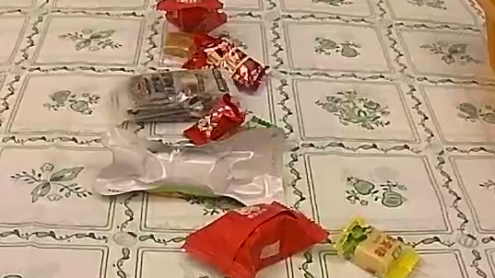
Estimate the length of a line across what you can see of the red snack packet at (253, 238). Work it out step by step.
Real span ≈ 3.5 cm
Opposite edges: (236, 210), (269, 264)
Apparent span = √((269 − 236)² + (264 − 210)²) = 63 px
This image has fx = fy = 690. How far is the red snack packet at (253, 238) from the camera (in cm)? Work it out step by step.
Depth = focal length × real span ÷ apparent span = 690 × 3.5 ÷ 63 = 38.3 cm
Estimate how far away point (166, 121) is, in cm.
46.8
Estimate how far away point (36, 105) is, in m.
0.474
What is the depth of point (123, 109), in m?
0.456
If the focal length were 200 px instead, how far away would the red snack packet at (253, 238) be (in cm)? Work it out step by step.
Depth = focal length × real span ÷ apparent span = 200 × 3.5 ÷ 63 = 11.1 cm
